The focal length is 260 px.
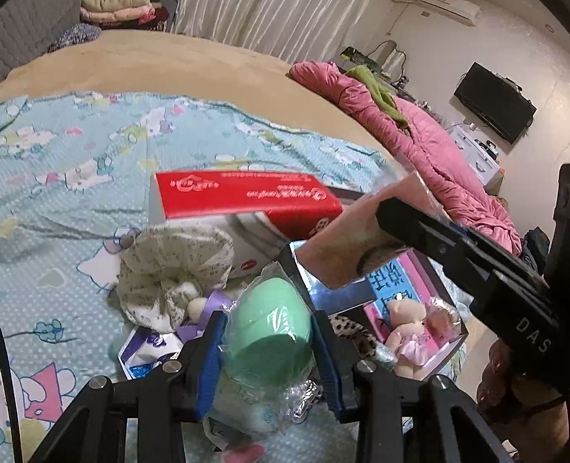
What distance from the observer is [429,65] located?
6.765ft

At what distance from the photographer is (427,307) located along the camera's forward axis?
1.130 feet

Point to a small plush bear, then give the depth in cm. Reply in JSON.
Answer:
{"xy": [408, 319], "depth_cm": 25.8}

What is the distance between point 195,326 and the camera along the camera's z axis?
17.0 centimetres

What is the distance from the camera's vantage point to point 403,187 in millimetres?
120

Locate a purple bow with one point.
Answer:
[206, 306]

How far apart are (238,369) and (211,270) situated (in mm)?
93

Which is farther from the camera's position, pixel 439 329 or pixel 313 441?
pixel 439 329

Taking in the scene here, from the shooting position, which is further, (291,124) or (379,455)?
(291,124)

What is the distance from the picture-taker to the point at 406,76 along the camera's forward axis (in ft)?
7.697

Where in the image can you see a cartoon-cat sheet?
(44, 194)

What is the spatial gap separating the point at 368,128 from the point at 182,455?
1080 mm

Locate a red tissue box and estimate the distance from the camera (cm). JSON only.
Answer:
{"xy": [248, 202], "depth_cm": 20.2}

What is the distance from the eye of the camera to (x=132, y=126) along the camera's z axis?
13.33 inches

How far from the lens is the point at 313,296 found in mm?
197

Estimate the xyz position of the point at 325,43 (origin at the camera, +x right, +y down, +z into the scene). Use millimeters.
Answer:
(533, -2323, 2483)

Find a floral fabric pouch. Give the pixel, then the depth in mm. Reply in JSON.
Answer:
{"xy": [175, 269], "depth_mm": 166}

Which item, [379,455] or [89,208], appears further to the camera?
[89,208]

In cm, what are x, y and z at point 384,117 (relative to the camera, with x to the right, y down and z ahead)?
(40.6, -46.8, 90.9)

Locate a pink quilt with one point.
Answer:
[419, 144]

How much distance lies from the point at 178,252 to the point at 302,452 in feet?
0.609

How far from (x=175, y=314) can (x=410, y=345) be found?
23.5 cm

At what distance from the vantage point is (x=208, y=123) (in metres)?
0.438
